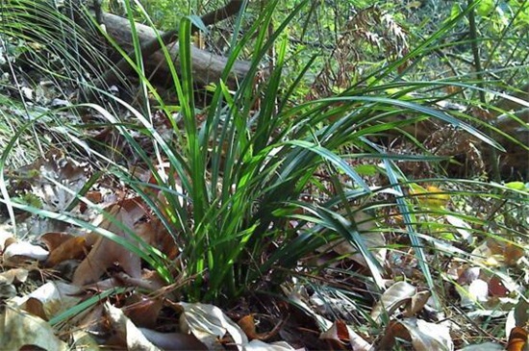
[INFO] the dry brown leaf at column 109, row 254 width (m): 0.09
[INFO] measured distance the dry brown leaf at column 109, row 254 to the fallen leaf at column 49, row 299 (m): 0.15
